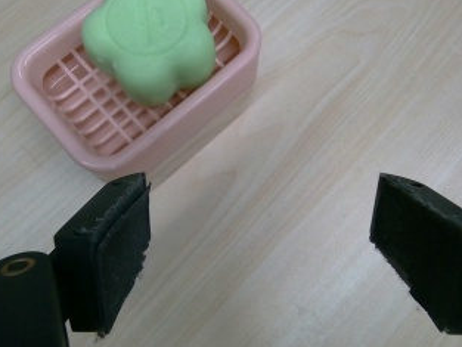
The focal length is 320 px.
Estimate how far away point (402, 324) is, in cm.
18.3
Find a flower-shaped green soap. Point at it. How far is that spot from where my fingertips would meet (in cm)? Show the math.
Where the fingertips would meet: at (260, 194), depth: about 11.4 cm
Flower-shaped green soap: at (146, 42), depth: about 14.9 cm
Forward = object depth - fingertip depth = 14.9 - 11.4 = 3.5 cm
Right of the fingertips: about -5.0 cm
Down from the fingertips: about -6.9 cm
Total distance = sqrt(forward^2 + right^2 + down^2) = sqrt(3.5^2 + (-5.0)^2 + (-6.9)^2) = 9.2 cm
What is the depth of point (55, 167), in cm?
18.6
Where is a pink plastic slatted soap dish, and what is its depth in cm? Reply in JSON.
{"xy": [229, 77], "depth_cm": 17.0}
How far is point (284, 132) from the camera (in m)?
0.20
